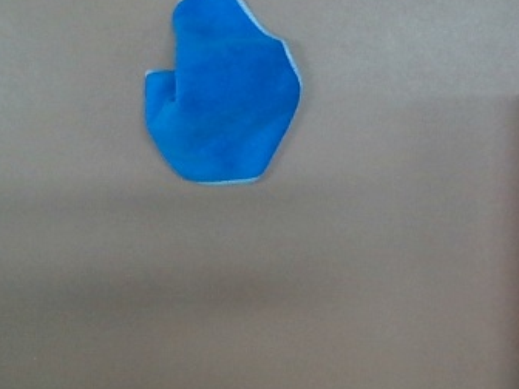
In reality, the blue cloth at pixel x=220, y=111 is 4.9 inches wide.
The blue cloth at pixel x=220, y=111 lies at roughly 23.1 inches from the camera.
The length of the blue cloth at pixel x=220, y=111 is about 6.9 inches.
